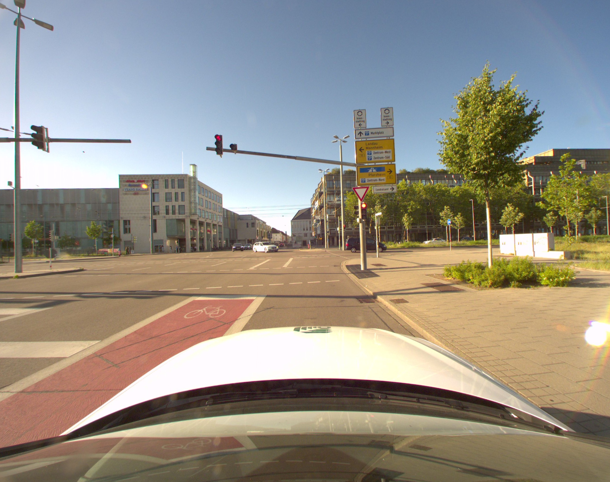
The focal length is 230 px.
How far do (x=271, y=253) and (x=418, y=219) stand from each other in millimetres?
41979

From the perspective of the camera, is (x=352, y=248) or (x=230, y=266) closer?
(x=230, y=266)

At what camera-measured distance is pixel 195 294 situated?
674 centimetres

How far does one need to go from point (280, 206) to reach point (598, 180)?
8542 cm

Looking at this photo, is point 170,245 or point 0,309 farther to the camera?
point 170,245

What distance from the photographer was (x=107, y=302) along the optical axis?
5.97m

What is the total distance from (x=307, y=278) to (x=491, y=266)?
20.5 ft

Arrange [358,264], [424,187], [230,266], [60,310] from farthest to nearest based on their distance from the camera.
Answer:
[424,187], [230,266], [358,264], [60,310]

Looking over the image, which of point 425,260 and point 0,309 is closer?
point 0,309

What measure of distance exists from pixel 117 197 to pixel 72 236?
44.6ft

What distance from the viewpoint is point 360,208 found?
59.0m

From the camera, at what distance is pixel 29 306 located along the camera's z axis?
567 cm

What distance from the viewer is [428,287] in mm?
6628

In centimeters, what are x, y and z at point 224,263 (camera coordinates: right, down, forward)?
(-620, 174, 1664)

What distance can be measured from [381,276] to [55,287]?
11929mm

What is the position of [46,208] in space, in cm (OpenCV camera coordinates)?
(-6792, -788, 5893)

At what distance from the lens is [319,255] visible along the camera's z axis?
873 inches

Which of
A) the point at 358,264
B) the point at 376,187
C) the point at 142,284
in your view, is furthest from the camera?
the point at 358,264

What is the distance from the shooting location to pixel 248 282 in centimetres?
844

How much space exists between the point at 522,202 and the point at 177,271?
273ft

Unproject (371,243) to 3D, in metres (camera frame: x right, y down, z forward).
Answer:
(6.82, 0.39, 25.22)

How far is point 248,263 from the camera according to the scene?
1628cm

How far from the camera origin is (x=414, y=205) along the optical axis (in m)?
53.6
